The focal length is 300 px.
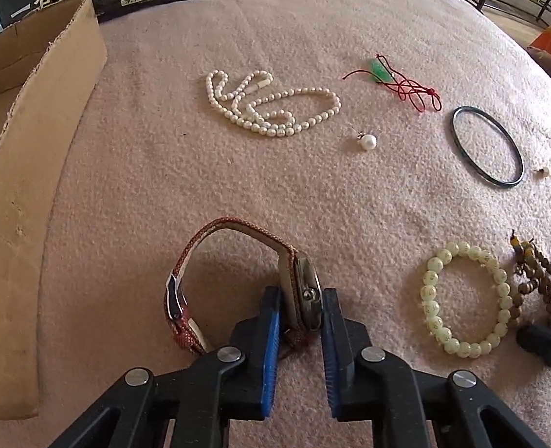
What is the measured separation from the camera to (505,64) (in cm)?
23.5

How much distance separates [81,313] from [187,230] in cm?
6.7

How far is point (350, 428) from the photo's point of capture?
0.326ft

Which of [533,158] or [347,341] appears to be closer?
[347,341]

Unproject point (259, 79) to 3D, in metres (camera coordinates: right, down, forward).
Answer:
(-0.012, -0.094, 0.181)

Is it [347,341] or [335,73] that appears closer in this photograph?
[347,341]

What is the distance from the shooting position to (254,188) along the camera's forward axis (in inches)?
5.71

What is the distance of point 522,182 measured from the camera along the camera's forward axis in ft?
0.525

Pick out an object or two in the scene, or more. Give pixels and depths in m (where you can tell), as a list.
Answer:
- open cardboard box [20,186]
- red-strapped silver wristwatch [300,293]: 0.106 m
- pink fleece blanket [200,167]: 0.149 m

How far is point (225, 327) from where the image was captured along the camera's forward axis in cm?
11.7

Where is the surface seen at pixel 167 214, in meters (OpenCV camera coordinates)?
(-0.051, -0.005, 0.137)

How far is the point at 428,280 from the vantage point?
12.4cm

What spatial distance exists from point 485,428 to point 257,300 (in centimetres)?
9.7

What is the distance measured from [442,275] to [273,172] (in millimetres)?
99

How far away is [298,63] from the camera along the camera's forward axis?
0.191 meters

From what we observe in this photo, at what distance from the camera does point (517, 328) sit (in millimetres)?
116

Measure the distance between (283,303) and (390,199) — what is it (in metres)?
0.078

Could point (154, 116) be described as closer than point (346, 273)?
No
